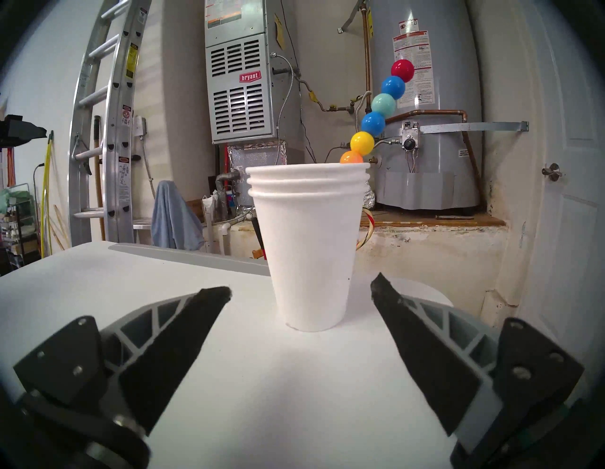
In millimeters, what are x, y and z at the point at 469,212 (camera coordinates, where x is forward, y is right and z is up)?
(1181, 946, 91)

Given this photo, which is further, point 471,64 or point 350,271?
point 471,64

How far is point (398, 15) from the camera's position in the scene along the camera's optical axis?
0.975 metres

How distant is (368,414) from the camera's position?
0.109 meters

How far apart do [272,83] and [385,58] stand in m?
0.632

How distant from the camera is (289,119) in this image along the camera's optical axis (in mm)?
1350

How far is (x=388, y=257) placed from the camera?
1.144 m

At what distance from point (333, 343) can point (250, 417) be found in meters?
0.076

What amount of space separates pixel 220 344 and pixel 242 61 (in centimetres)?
128.9

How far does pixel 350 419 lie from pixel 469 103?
141.7cm

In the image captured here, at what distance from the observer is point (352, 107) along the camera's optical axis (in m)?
1.503

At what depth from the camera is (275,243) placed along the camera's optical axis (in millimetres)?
159

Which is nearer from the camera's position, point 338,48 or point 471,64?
point 471,64

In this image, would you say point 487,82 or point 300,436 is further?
point 487,82

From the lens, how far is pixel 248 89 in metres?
1.079

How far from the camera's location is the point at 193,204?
1336 millimetres

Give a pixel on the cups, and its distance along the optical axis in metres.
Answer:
[308,242], 0.149 metres

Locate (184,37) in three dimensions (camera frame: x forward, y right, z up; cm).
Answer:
(124.5, -73.1, 122.4)
